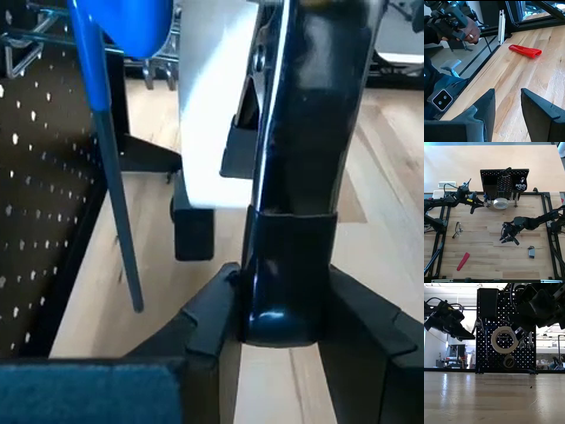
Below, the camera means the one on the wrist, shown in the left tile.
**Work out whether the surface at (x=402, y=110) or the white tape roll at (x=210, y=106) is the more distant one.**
The surface at (x=402, y=110).

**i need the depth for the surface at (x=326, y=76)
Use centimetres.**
7.7 centimetres.

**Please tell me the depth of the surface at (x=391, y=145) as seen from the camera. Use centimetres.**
46.3 centimetres.

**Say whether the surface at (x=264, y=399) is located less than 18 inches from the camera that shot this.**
Yes.

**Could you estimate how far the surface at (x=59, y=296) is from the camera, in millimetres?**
278 millimetres.

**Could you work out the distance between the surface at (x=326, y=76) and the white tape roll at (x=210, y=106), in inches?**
3.4 inches.

